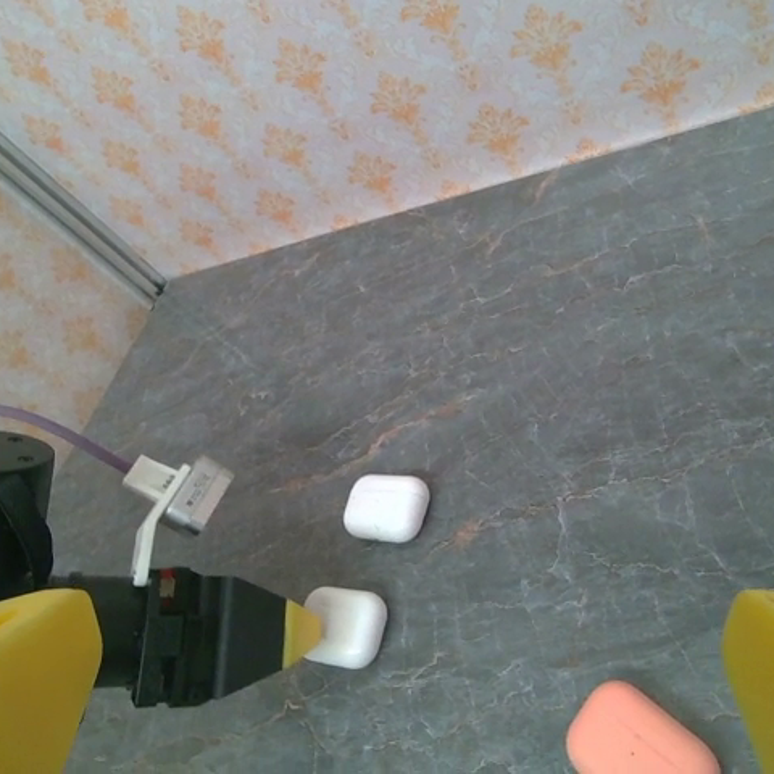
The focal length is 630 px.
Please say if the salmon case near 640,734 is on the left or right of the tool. right
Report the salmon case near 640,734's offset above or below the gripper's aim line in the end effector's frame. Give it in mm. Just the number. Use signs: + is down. 178
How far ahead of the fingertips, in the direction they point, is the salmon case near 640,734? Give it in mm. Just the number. 104
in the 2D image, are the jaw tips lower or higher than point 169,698 higher
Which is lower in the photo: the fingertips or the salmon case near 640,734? the salmon case near 640,734
